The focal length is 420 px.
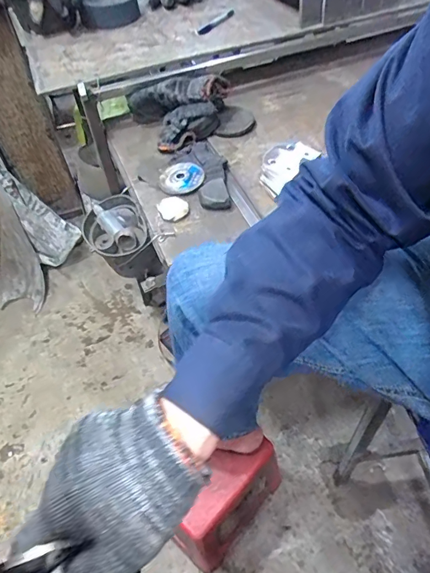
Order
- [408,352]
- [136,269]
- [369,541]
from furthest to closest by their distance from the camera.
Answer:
[369,541] → [136,269] → [408,352]

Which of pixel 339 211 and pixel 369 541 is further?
pixel 369 541

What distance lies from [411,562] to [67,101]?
221.1cm

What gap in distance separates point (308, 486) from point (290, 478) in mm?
48

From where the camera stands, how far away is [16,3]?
883mm

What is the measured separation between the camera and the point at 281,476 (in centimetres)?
104.4

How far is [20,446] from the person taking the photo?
113.3 centimetres

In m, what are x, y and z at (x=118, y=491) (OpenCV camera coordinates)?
(-0.063, 0.134, 0.275)

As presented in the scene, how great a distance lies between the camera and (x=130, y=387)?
1218mm

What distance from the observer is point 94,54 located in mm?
907

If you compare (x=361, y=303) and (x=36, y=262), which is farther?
(x=36, y=262)

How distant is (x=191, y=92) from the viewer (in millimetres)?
837

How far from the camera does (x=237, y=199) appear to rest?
745mm

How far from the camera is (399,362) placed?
42.4cm

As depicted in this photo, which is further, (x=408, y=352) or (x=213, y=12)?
(x=213, y=12)

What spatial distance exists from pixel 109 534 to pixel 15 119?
4.861ft

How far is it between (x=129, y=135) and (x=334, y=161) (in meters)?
0.654

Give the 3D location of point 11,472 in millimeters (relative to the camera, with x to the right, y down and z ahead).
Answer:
(-526, 480, 1089)

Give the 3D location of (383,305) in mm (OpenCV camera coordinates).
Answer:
(169, 19, 423)

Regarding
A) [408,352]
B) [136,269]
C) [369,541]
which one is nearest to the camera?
[408,352]

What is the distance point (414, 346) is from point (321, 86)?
0.761m

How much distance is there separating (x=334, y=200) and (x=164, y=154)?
57.1 cm

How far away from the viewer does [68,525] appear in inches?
10.62
